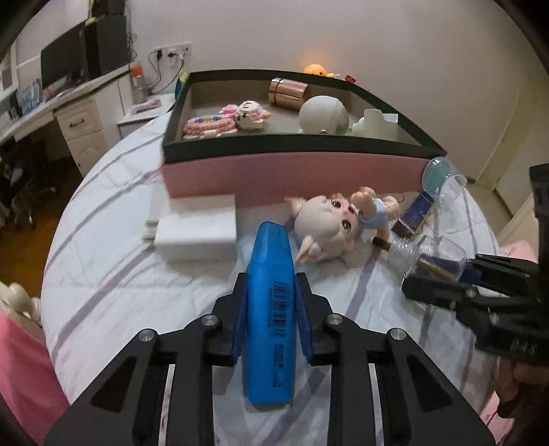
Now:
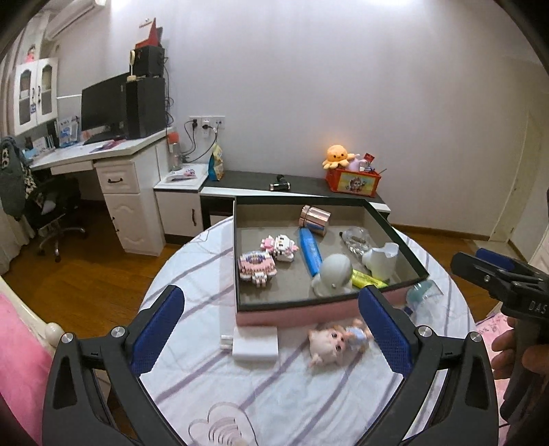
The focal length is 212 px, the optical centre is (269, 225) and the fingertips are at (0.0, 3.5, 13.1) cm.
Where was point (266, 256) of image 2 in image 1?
[223, 117]
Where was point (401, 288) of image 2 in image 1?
[414, 158]
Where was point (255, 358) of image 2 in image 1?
[197, 249]
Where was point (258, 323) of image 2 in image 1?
[203, 191]
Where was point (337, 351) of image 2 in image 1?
[345, 230]
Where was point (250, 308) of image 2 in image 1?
[187, 153]
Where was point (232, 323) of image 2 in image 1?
[164, 198]
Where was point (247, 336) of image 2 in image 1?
[183, 211]
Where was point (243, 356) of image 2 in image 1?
[174, 247]
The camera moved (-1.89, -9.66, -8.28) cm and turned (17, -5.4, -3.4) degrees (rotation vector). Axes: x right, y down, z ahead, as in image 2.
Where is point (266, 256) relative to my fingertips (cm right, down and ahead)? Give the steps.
Match in image 1: (223, 117)
Lens distortion: too large to triangulate
Estimated depth ≈ 30.5 cm
Right of the camera = (x − centre x) × depth ÷ focal length = (266 − 269) × 30.5 ÷ 212 = -0.4 cm
Down from the camera = (y − centre y) × depth ÷ focal length = (256 − 225) × 30.5 ÷ 212 = 4.5 cm
Offset = (right, down, depth) − fingertips = (-0.4, 4.5, 30.5) − (0.0, 3.5, 13.1) = (-0.4, 1.0, 17.4) cm
Would the fingertips close on that exact spot? no
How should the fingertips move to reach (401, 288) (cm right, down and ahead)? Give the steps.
Match in image 1: (414, 158)
Lens distortion: too large to triangulate
Estimated depth ≈ 24.1 cm
Right of the camera ≈ 18.3 cm
Down from the camera ≈ 8.6 cm
Offset = (right, down, depth) − fingertips = (18.3, 8.6, 24.1) − (0.0, 3.5, 13.1) = (18.3, 5.1, 11.0) cm
Would the fingertips close on that exact spot? no
